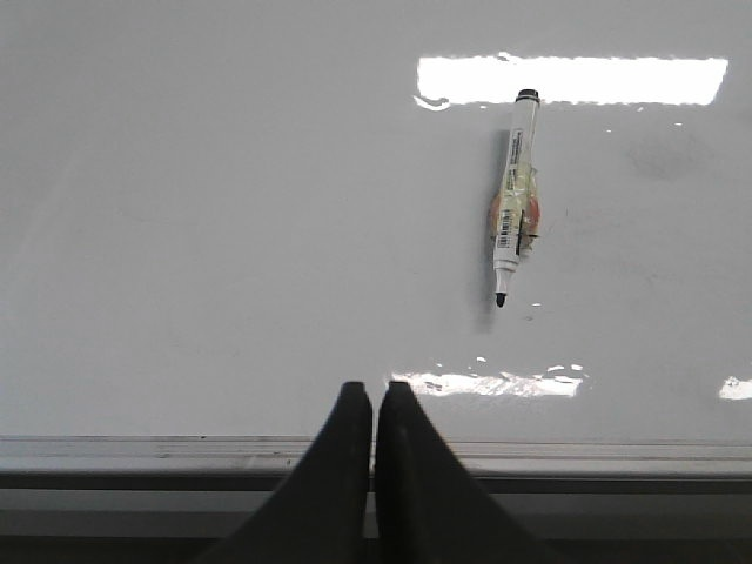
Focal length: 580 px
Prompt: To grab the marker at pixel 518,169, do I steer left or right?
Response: Should be right.

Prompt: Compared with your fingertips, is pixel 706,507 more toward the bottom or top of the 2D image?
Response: Pixel 706,507 is closer to the bottom edge than the fingertips.

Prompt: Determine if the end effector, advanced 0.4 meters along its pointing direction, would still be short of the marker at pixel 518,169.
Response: nope

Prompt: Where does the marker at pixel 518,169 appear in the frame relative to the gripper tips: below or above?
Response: In the frame, the marker at pixel 518,169 is above the gripper tips.

